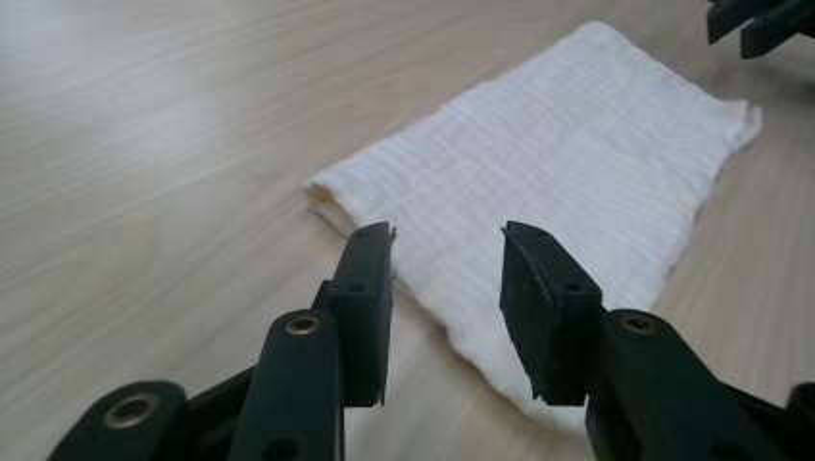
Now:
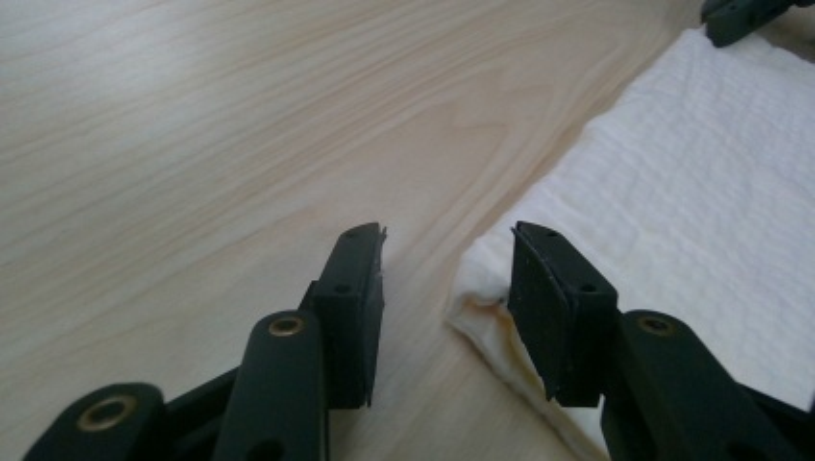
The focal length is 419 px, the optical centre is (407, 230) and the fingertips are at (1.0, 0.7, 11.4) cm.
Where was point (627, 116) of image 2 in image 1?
[472, 96]
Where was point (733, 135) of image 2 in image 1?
[563, 107]
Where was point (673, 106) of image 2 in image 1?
[513, 88]
